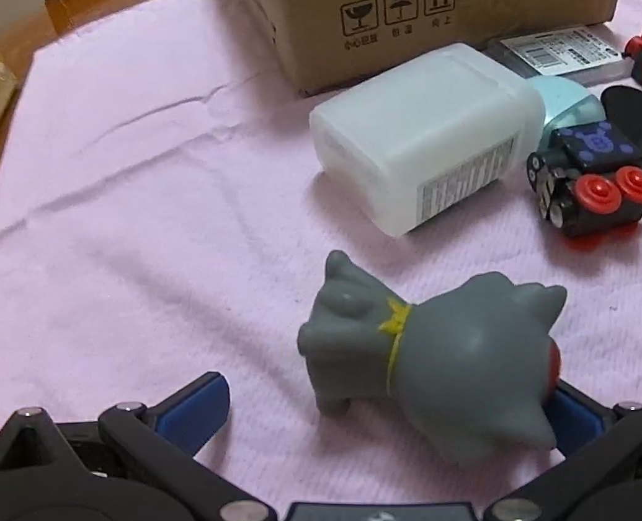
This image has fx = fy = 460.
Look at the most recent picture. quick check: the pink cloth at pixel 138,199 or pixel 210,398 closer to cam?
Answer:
pixel 210,398
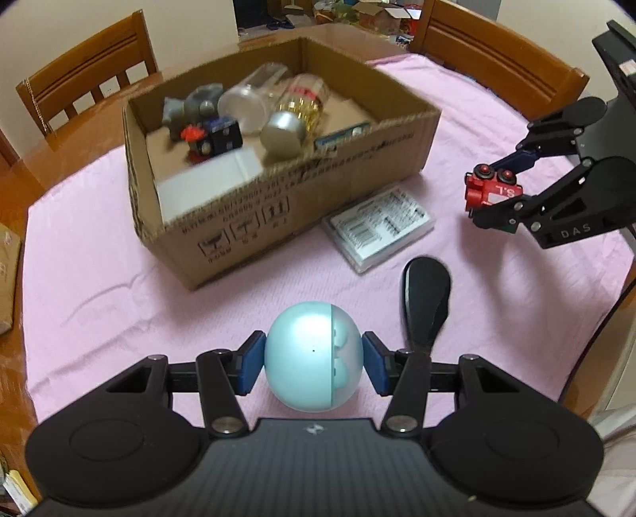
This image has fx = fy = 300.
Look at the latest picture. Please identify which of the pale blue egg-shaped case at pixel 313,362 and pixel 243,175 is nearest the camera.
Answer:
pale blue egg-shaped case at pixel 313,362
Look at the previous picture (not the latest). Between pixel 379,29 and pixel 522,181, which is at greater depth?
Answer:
pixel 379,29
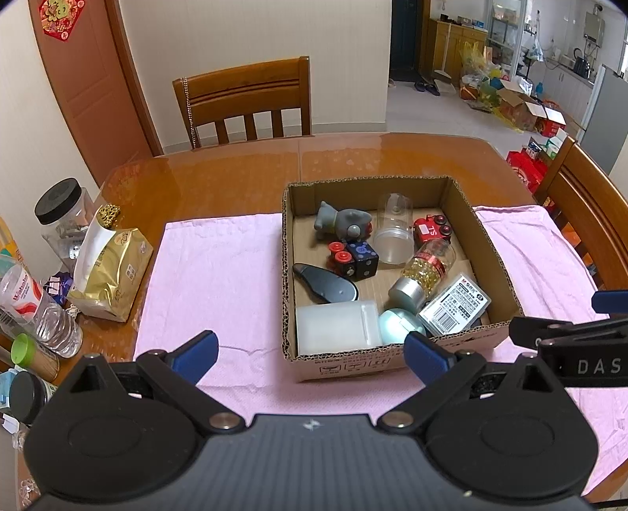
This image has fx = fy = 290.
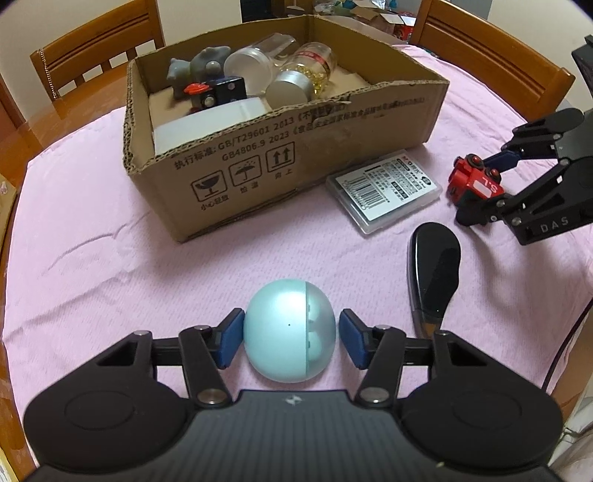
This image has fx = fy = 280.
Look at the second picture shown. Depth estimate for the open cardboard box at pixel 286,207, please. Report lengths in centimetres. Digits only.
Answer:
20.4
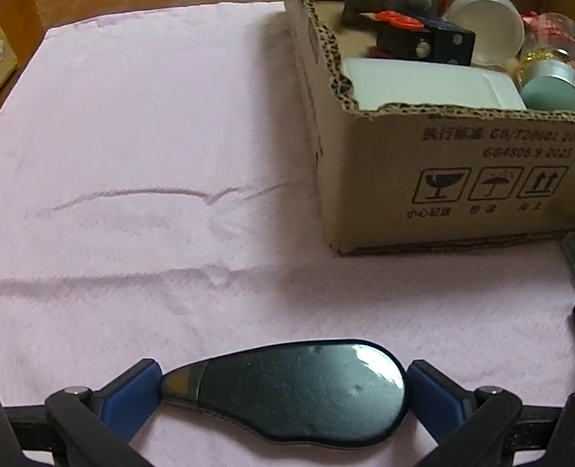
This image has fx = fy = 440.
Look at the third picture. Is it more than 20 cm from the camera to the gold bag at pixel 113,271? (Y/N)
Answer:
Y
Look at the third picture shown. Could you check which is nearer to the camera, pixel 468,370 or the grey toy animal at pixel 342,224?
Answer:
pixel 468,370
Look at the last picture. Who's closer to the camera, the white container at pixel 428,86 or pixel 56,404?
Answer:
pixel 56,404
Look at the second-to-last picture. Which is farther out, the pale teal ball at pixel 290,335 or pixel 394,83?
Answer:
pixel 394,83
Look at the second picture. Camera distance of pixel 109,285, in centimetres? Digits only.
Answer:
22.0
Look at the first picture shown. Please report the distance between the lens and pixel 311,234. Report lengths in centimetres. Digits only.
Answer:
19.1
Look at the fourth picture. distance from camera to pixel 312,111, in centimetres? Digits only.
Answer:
14.7
